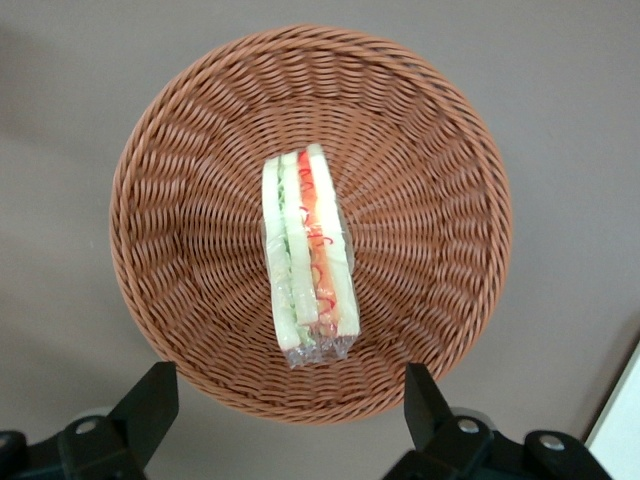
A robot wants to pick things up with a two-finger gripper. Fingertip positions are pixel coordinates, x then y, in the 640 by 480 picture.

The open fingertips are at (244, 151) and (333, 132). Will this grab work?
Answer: No

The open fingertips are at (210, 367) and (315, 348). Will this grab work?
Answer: No

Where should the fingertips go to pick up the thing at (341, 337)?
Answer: [[254, 299], [370, 261]]

